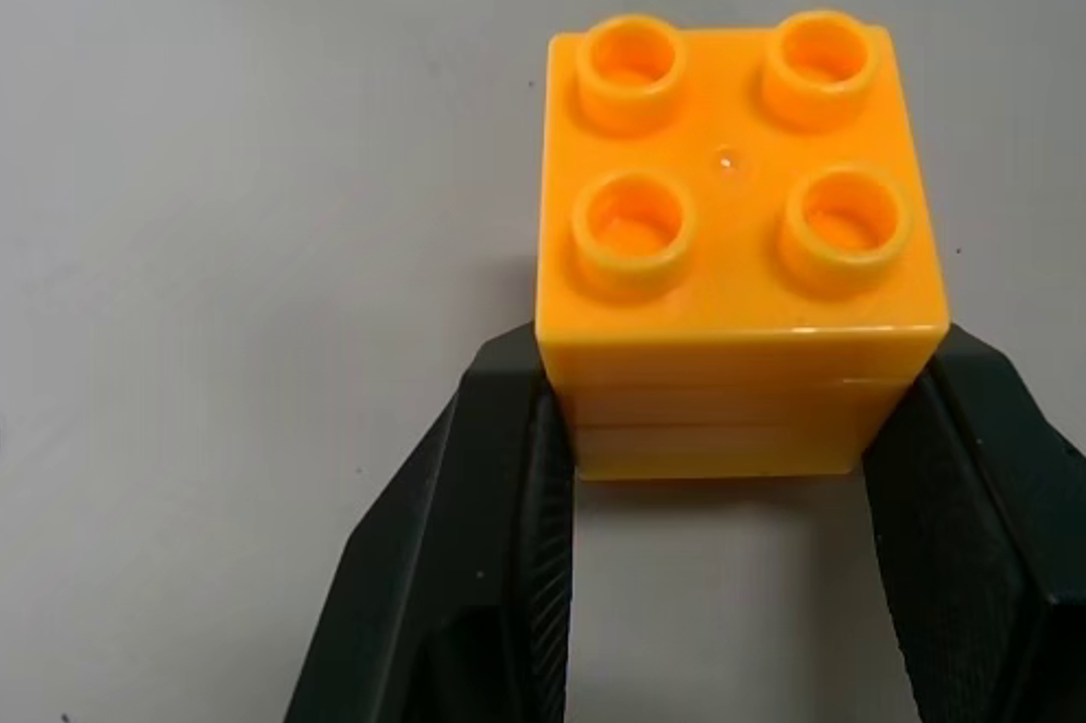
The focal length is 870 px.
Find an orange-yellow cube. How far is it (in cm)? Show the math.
Location: (737, 267)
Opposite edges: (541, 248), (932, 239)
Span in pixels = sqrt((932 - 541)**2 + (248 - 239)**2) = 391 px
Actual span ~ 3.4 cm
Distance = focal length * actual span / span in pixels = 870 * 3.4 / 391 = 7.6 cm
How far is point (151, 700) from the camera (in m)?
0.09
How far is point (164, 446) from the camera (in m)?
0.11
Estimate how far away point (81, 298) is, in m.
0.12
